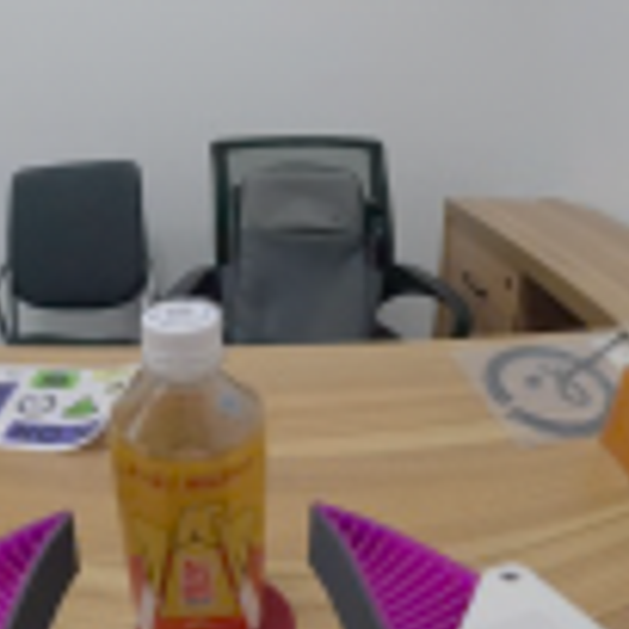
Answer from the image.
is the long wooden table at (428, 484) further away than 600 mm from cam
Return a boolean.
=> false
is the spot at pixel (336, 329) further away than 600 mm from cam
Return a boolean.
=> true
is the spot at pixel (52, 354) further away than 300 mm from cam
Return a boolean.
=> true
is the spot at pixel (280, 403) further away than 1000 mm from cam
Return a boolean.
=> false
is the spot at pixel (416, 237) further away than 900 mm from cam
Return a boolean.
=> true
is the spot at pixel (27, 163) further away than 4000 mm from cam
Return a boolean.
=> false
